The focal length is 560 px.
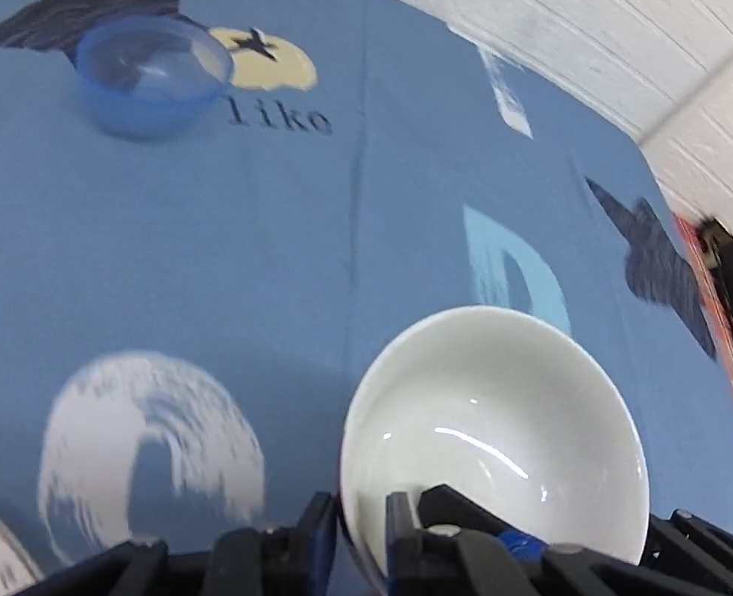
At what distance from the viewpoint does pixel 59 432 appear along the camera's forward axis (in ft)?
0.705

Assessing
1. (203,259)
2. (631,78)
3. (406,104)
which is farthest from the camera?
(631,78)

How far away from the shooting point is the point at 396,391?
0.181m

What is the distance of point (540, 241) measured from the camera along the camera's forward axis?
0.469 metres

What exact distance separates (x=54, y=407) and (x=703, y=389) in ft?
1.797

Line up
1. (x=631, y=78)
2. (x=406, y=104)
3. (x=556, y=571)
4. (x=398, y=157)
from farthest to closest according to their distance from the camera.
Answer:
1. (x=631, y=78)
2. (x=406, y=104)
3. (x=398, y=157)
4. (x=556, y=571)

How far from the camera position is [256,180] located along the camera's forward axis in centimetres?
35.2

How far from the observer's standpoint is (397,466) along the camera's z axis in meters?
0.179

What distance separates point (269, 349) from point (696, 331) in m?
0.481

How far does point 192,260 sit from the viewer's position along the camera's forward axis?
0.975ft

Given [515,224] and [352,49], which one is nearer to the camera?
[515,224]

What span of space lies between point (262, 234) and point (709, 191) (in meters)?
0.882

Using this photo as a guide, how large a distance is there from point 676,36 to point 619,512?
751mm

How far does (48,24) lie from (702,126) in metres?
0.891

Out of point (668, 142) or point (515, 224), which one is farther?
point (668, 142)

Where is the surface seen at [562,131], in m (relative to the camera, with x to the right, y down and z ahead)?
(0.238, -0.211, 0.641)

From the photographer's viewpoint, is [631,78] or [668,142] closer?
[631,78]

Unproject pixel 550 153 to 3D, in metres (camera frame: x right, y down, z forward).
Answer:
(0.201, -0.165, 0.583)

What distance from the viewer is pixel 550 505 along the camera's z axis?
7.30 inches

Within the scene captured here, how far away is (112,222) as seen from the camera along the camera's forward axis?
0.939 ft

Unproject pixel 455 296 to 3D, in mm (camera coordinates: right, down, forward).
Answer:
(61, -1, 377)

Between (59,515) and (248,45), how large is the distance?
39.4 cm

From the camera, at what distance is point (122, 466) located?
221 mm
